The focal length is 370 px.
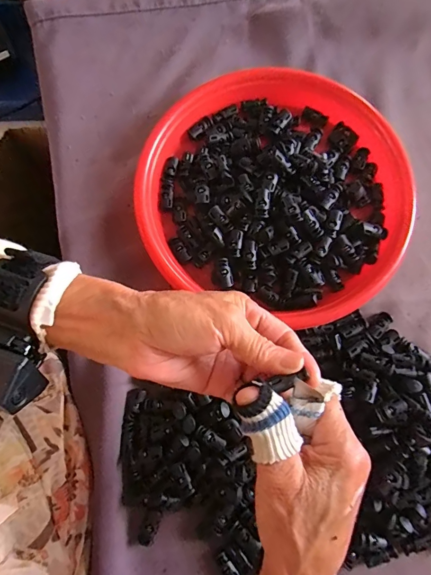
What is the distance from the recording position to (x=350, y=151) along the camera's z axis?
376 mm

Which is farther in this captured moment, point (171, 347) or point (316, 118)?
point (316, 118)

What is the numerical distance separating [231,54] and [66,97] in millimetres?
187

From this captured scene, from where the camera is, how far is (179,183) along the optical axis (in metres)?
0.371

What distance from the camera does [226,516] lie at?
304mm

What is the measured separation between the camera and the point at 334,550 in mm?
193

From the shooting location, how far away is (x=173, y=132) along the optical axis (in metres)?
0.371

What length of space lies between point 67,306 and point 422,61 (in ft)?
1.428

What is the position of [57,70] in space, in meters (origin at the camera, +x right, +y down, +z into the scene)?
(-0.175, -0.240, 0.411)

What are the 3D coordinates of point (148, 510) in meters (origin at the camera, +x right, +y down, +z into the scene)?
(-0.057, 0.188, 0.313)

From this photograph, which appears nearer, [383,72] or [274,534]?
[274,534]

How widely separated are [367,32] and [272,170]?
20.3 centimetres

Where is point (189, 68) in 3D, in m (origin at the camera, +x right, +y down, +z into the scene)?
(-0.028, -0.237, 0.401)

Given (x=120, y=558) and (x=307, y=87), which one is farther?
(x=307, y=87)

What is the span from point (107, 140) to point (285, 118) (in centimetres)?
18.4

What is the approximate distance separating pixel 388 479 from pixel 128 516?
0.705 feet

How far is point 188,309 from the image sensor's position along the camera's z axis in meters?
0.217

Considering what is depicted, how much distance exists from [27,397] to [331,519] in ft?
0.624

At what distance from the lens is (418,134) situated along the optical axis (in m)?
0.390

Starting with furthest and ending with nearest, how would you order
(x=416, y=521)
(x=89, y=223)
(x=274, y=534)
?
(x=89, y=223)
(x=416, y=521)
(x=274, y=534)

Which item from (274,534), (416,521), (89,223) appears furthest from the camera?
(89,223)

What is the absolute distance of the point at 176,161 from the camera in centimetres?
37.6

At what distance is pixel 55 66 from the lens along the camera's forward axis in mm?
412
